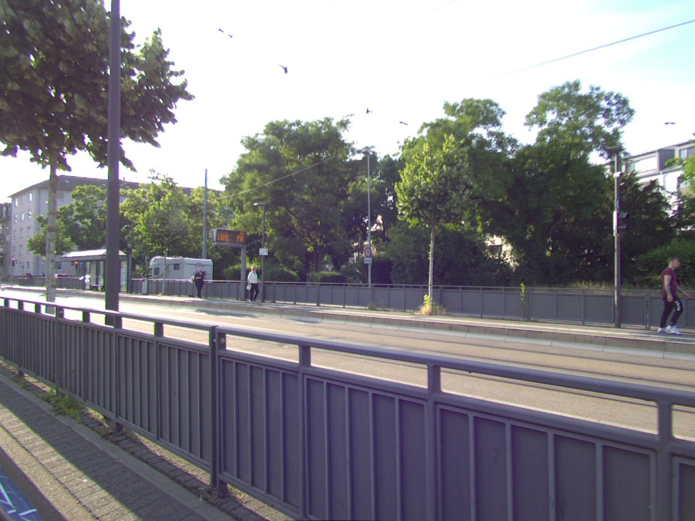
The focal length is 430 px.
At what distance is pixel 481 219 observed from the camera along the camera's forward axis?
943 inches

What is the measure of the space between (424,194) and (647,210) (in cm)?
1739

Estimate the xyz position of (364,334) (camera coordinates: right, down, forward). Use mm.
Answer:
(456, 1983, 12031)

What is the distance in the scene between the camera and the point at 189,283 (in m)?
23.3

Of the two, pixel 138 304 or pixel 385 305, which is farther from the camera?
pixel 138 304

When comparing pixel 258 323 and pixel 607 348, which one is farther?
pixel 258 323

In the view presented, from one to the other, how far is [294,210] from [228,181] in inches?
264

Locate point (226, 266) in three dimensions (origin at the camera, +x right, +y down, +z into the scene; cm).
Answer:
(-1313, 60, 4667)

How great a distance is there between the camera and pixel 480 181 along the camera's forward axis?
20.5m

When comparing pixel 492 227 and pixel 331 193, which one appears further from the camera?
pixel 331 193

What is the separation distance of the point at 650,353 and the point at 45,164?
11041 mm

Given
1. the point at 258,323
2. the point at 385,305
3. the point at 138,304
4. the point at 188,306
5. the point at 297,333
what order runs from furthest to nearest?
1. the point at 138,304
2. the point at 188,306
3. the point at 385,305
4. the point at 258,323
5. the point at 297,333

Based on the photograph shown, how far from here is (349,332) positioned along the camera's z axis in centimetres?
1226

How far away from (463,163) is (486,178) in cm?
700

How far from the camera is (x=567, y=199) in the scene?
23.5 meters

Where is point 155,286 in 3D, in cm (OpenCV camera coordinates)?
(-1224, 160, 2726)

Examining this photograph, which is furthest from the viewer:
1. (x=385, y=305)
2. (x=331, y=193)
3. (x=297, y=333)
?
(x=331, y=193)

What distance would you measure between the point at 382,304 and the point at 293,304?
4.90 meters

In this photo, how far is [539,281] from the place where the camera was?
2600cm

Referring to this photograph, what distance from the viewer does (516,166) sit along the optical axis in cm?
2264

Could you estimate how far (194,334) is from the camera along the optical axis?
11.5 metres

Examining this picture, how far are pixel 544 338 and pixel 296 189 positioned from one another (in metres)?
19.9

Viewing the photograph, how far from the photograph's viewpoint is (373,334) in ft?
38.6
